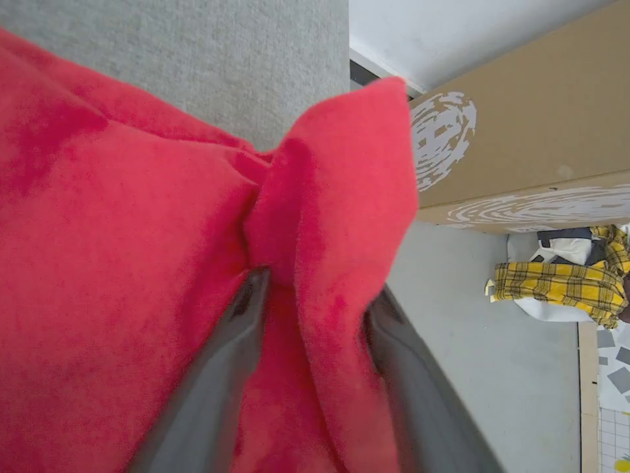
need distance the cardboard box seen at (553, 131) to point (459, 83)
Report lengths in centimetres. 20.7 centimetres.
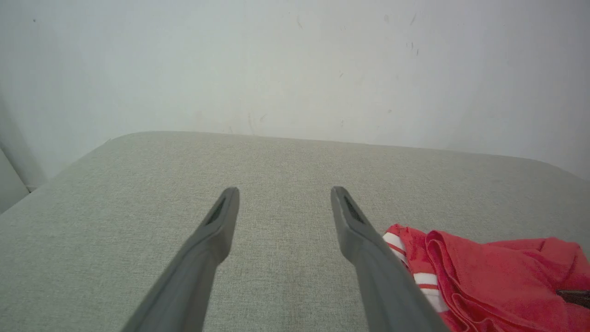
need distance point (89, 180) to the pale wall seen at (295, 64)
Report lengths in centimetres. 47.1 centimetres.
